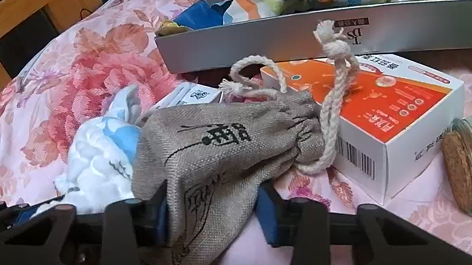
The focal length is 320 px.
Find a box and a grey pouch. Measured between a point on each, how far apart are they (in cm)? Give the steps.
Box: at (399, 106), depth ~ 14.5 cm
Grey pouch: at (212, 154), depth ~ 12.2 cm
Gap across the image ~ 9.7 cm
Depth gap = 14.5 - 12.2 = 2.3 cm
Straight-line distance = sqrt(gap across the image**2 + depth gap**2) = sqrt(9.7**2 + 2.3**2) = 10.0 cm
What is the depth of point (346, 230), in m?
0.087
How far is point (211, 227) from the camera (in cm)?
12.7
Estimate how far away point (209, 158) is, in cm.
12.1
